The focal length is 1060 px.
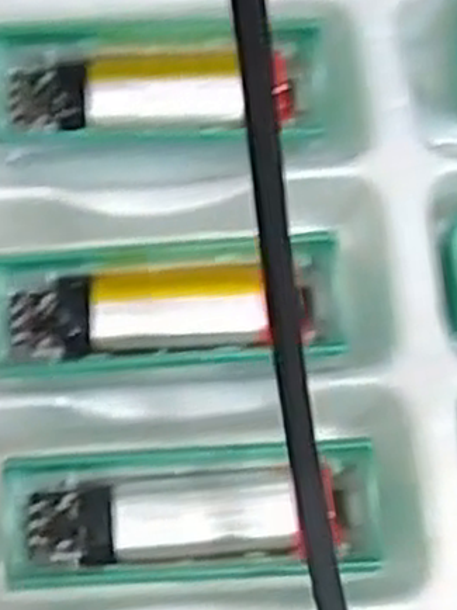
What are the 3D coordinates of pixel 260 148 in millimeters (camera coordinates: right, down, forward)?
(5, -25, 176)

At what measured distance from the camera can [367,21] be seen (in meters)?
0.266

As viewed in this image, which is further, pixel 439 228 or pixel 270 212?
pixel 439 228

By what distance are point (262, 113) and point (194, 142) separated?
87 millimetres

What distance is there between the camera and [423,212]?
0.814ft

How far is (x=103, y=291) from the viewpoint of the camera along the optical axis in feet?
0.789

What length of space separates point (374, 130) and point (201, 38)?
0.047 meters

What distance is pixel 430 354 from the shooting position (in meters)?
0.239

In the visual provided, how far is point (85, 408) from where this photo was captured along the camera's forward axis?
9.30 inches

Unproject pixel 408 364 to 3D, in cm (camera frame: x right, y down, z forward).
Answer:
(4.0, 1.3, 23.7)

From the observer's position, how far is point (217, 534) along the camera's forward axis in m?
0.230

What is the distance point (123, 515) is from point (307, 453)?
0.050m

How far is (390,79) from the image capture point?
261mm

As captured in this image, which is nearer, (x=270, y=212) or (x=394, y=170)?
(x=270, y=212)

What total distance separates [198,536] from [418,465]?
0.164ft

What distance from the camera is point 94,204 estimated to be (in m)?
0.256

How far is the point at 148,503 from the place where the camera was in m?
0.228

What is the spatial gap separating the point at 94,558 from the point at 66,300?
2.31 inches

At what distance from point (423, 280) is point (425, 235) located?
11 mm

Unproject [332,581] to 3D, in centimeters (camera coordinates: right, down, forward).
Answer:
(2.0, 5.2, 20.0)
